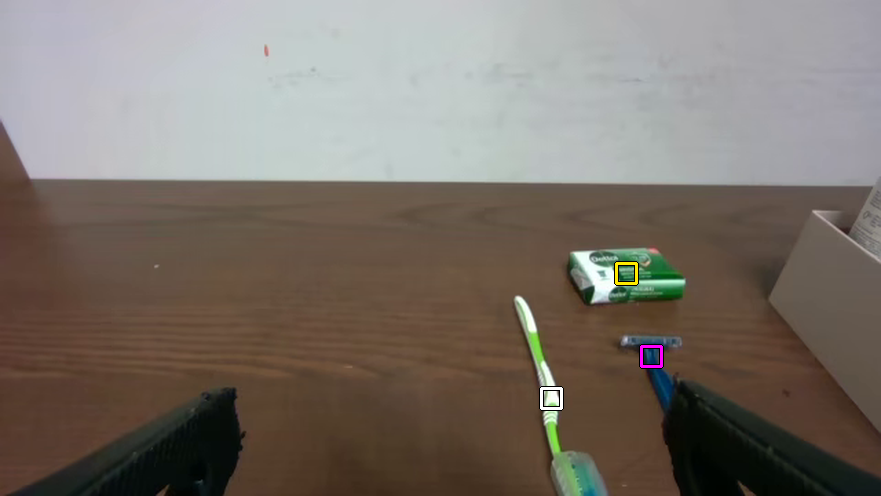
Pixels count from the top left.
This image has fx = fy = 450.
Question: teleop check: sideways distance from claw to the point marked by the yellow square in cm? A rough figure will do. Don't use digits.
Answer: Right: sixteen centimetres.

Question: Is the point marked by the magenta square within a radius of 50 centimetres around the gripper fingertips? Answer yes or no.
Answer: Yes.

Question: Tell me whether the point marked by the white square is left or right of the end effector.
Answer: Right.

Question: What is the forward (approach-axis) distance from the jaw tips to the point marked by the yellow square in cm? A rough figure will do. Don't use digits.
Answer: Twenty-seven centimetres.

